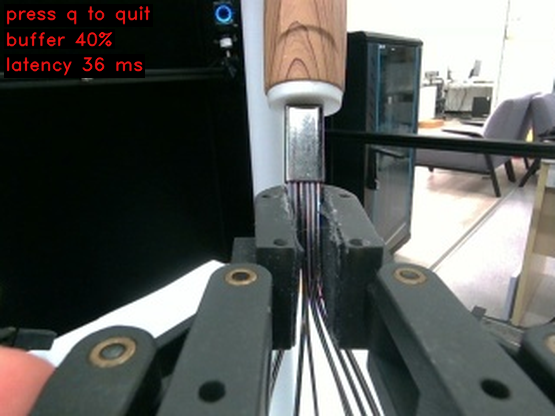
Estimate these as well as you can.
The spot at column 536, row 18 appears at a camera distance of 3.61 m.
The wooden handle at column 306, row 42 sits 0.11 m from the camera.
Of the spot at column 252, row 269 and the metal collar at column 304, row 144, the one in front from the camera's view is the spot at column 252, row 269.
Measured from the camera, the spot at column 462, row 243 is 2.21 m away.
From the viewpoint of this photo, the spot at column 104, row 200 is 1.12 m away.
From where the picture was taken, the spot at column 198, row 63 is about 1.32 m away.
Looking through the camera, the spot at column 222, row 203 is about 1.52 m away.
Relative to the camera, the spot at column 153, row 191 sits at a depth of 1.24 m.
